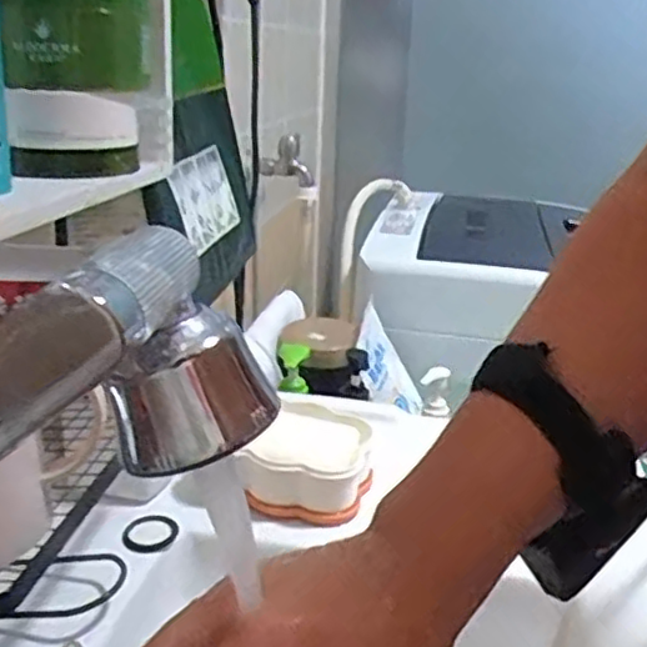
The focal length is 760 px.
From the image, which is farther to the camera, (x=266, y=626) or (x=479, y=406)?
(x=479, y=406)

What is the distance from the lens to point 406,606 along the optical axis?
0.29 meters

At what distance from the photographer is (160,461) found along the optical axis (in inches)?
9.13

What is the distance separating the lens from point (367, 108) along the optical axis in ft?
5.60

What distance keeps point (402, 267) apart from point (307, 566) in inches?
29.71

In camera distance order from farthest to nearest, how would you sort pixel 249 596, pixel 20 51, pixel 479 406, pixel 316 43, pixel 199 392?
pixel 316 43
pixel 20 51
pixel 479 406
pixel 249 596
pixel 199 392

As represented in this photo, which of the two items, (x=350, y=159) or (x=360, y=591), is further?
(x=350, y=159)

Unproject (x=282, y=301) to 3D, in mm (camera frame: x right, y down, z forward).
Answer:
(-50, -28, 945)

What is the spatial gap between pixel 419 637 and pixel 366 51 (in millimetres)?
1572

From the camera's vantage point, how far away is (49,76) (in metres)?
0.45

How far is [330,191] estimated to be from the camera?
5.554ft

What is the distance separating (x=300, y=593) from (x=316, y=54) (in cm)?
149.1

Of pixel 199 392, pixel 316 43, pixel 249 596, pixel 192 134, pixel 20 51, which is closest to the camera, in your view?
pixel 199 392

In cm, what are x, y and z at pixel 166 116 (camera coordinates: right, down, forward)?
(-11.3, -14.9, 54.0)

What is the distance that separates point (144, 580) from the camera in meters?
0.50

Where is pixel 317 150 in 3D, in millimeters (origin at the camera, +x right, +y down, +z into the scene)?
(-12, -392, 1690)

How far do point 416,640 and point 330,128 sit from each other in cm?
149.2

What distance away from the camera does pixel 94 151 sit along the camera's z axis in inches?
18.49

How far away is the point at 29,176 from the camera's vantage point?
1.514 feet

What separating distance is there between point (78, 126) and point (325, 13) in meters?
1.28

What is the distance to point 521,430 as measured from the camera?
0.32 meters

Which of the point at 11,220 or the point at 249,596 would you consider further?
the point at 11,220

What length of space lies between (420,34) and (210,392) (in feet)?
5.43
